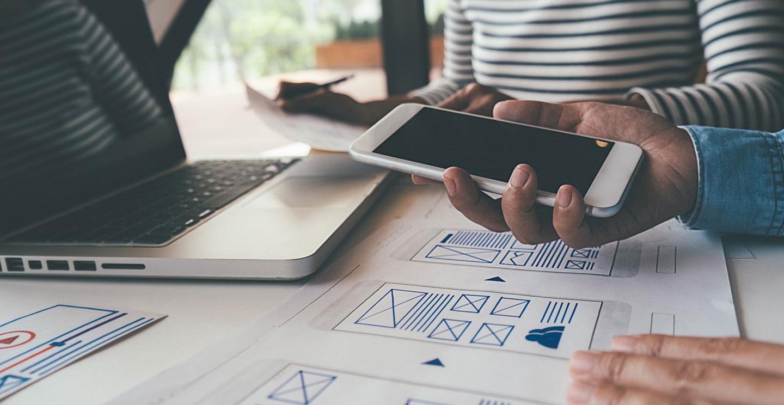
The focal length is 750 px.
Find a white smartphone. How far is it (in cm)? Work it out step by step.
Location: (500, 153)
Opposite edges: (365, 132), (634, 175)
Apparent size = √((634 - 365)² + (175 - 132)²) = 272 px
Real size ≈ 13.0 cm
Depth = focal length · real size / apparent size = 750 · 13.0 / 272 = 35.8 cm
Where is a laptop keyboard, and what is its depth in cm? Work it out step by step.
Location: (157, 206)
Opposite edges: (8, 241), (293, 161)
Apparent size = √((293 - 8)² + (241 - 161)²) = 296 px
Real size ≈ 16.9 cm
Depth = focal length · real size / apparent size = 750 · 16.9 / 296 = 42.8 cm
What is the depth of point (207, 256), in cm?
34.8
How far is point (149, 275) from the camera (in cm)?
35.4
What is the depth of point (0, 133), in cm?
44.6
